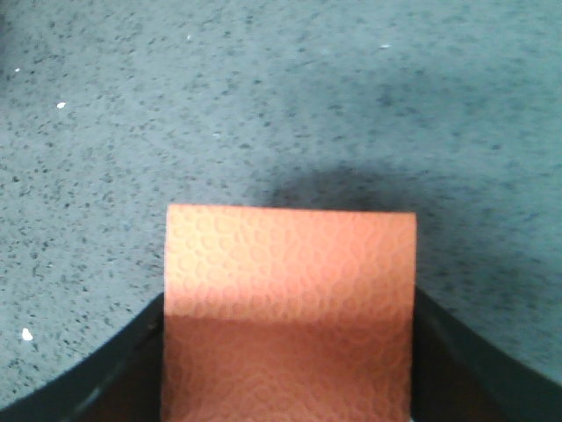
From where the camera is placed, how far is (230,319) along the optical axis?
10.2 cm

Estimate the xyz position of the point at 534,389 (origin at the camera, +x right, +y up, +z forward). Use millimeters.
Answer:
(39, -29, 67)

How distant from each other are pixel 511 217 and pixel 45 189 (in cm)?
21.3

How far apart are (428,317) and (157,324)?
0.059m

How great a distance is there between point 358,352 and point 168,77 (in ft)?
0.535

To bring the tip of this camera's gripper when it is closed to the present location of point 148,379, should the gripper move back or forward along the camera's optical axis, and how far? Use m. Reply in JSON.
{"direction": "back", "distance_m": 0.027}

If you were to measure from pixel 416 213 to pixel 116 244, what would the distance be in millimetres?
137

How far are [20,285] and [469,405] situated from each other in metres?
0.204

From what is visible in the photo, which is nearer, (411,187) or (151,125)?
(411,187)

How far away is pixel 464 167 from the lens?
0.187 metres

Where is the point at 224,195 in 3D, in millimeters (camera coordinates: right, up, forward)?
(-25, 2, 200)

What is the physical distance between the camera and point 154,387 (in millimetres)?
93

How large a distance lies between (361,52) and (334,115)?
3.2cm

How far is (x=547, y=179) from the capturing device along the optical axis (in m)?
0.182

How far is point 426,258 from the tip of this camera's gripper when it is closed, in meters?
0.091

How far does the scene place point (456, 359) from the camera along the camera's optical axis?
7.8cm

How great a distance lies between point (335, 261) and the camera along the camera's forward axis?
10.1 centimetres

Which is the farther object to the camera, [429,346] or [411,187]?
[411,187]

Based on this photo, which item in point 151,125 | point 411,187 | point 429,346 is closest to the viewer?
point 429,346

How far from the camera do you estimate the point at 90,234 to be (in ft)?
0.675

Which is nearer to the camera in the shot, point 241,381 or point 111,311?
point 241,381

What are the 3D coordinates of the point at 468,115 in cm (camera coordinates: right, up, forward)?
(8.3, 3.7, 19.0)

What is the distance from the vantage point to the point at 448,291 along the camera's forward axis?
7.15 inches

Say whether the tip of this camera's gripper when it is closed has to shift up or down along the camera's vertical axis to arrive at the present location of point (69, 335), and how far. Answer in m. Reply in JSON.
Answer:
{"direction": "down", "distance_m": 0.030}

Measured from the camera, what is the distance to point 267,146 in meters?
0.200

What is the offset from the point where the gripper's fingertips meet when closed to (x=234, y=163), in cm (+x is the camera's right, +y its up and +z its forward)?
(-2.3, 5.0, 8.5)

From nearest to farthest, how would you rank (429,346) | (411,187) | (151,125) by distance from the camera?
(429,346) → (411,187) → (151,125)
